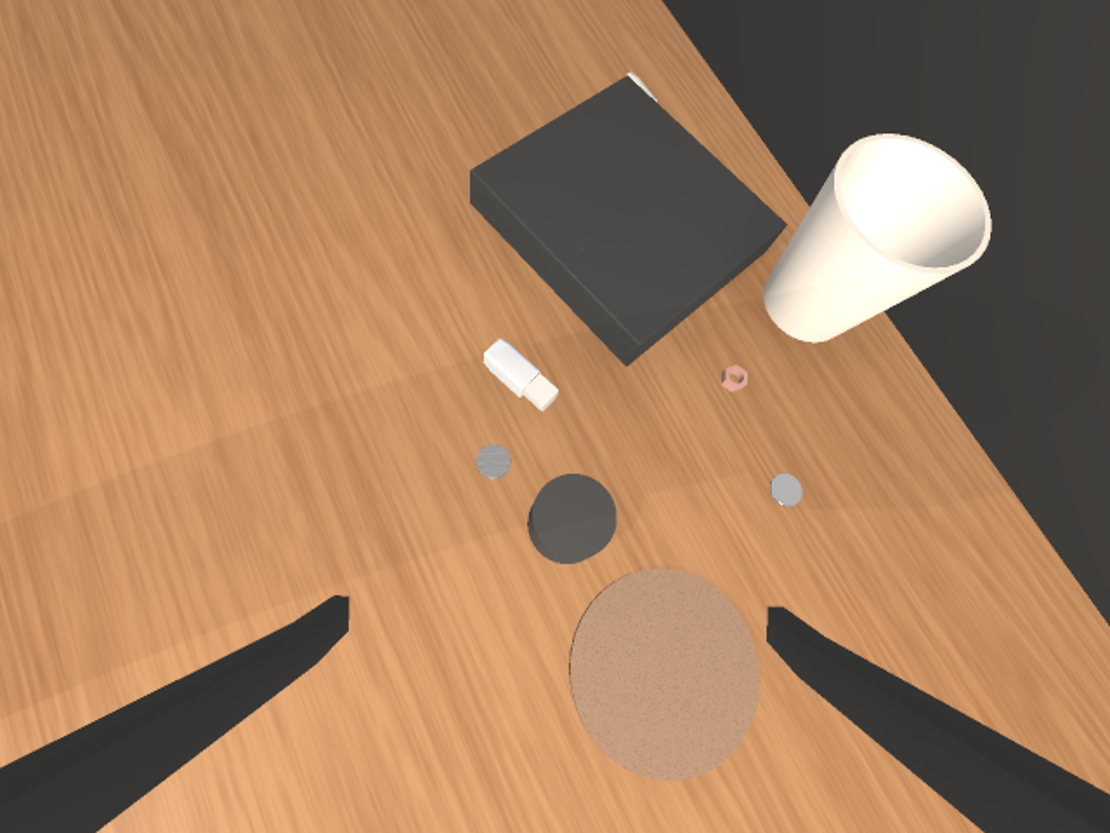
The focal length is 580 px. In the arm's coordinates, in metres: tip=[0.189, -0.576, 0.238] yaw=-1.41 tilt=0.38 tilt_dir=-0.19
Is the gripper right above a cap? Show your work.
Cap: pixel (571, 519)
Where the gripper would land: (517, 617)
Offset right in the image ~ 0.020 m
Offset up in the image ~ 0.044 m
Image right, in the arm's axes = (cos(yaw), sin(yaw)) = (cos(-1.41), sin(-1.41)) = (0.160, -0.987)
Image up, in the arm's axes = (-sin(yaw), cos(yaw)) = (0.987, 0.160)
Move = offset right * image right + offset up * image up = 0.020 * (0.160, -0.987) + 0.044 * (0.987, 0.160) = (0.047, -0.013) m
New position = tip + move = (0.189, -0.576) + (0.047, -0.013) = (0.236, -0.589) m
Length of the move = sqrt(0.047**2 + (-0.013)**2) = 0.049 m
Lined up (within 0.02 m)? 0.049 >= 0.02, so no
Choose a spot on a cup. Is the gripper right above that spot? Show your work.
Cup: pixel (895, 216)
Where the gripper would land: (517, 617)
Offset right in the image ~ 0.193 m
Offset up in the image ~ 0.213 m
Image right, in the arm's axes = (cos(yaw), sin(yaw)) = (cos(-1.41), sin(-1.41)) = (0.160, -0.987)
Image up, in the arm's axes = (-sin(yaw), cos(yaw)) = (0.987, 0.160)
Move = offset right * image right + offset up * image up = 0.193 * (0.160, -0.987) + 0.213 * (0.987, 0.160) = (0.241, -0.156) m
New position = tip + move = (0.189, -0.576) + (0.241, -0.156) = (0.430, -0.732) m
Length of the move = sqrt(0.241**2 + (-0.156)**2) = 0.287 m
Lined up (within 0.02 m)? 0.287 >= 0.02, so no
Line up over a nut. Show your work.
Nut: pixel (737, 373)
Where the gripper would land: (517, 617)
Offset right in the image ~ 0.120 m
Offset up in the image ~ 0.136 m
Image right, in the arm's axes = (cos(yaw), sin(yaw)) = (cos(-1.41), sin(-1.41)) = (0.160, -0.987)
Image up, in the arm's axes = (-sin(yaw), cos(yaw)) = (0.987, 0.160)
Move = offset right * image right + offset up * image up = 0.120 * (0.160, -0.987) + 0.136 * (0.987, 0.160) = (0.153, -0.097) m
New position = tip + move = (0.189, -0.576) + (0.153, -0.097) = (0.342, -0.673) m
Length of the move = sqrt(0.153**2 + (-0.097)**2) = 0.181 m
Lined up before the move (within 0.02 m)? 0.181 >= 0.02, so no
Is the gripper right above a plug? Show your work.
Plug: pixel (519, 373)
Where the gripper would land: (517, 617)
Offset right in the image ~ -0.007 m
Offset up in the image ~ 0.121 m
Image right, in the arm's axes = (cos(yaw), sin(yaw)) = (cos(-1.41), sin(-1.41)) = (0.160, -0.987)
Image up, in the arm's axes = (-sin(yaw), cos(yaw)) = (0.987, 0.160)
Move = offset right * image right + offset up * image up = -0.007 * (0.160, -0.987) + 0.121 * (0.987, 0.160) = (0.118, 0.026) m
New position = tip + move = (0.189, -0.576) + (0.118, 0.026) = (0.307, -0.550) m
Length of the move = sqrt(0.118**2 + 0.026**2) = 0.121 m
Lined up (within 0.02 m)? 0.121 >= 0.02, so no
